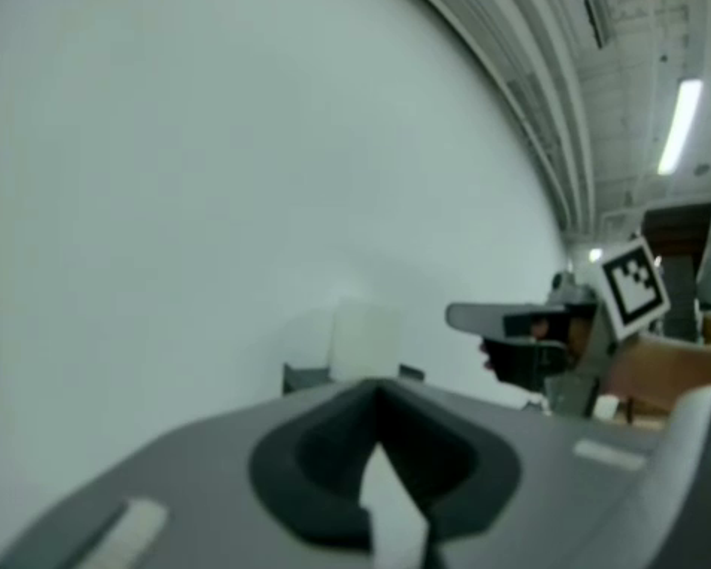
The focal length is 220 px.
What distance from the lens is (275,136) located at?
26.0 centimetres

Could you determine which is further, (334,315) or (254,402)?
(334,315)

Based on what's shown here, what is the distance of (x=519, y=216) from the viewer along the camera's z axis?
92.6 centimetres

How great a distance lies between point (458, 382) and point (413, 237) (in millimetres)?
388

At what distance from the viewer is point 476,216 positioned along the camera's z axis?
23.68 inches

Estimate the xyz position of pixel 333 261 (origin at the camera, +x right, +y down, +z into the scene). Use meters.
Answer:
(-0.032, -0.033, 0.316)

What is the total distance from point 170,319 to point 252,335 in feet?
0.298

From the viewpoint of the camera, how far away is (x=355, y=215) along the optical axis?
13.39 inches

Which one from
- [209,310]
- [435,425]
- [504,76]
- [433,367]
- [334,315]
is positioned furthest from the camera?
[504,76]

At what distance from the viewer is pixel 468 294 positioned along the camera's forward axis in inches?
21.75

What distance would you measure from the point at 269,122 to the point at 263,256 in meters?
0.185

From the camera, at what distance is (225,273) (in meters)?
0.235

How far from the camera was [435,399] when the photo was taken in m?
0.078

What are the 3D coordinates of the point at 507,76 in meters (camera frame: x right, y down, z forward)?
(0.903, -1.257, 0.855)

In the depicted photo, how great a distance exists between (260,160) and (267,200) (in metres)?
0.055

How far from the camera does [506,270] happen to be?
75.3 cm

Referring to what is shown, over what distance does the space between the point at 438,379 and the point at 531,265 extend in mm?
1016

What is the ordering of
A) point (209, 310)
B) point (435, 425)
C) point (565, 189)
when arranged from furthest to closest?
point (565, 189), point (209, 310), point (435, 425)

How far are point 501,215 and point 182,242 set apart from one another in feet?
3.160

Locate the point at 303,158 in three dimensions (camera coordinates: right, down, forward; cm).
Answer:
(-7.6, -17.6, 28.6)

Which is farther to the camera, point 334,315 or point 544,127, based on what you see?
point 544,127

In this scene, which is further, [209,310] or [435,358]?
[435,358]

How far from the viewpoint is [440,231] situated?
18.87 inches
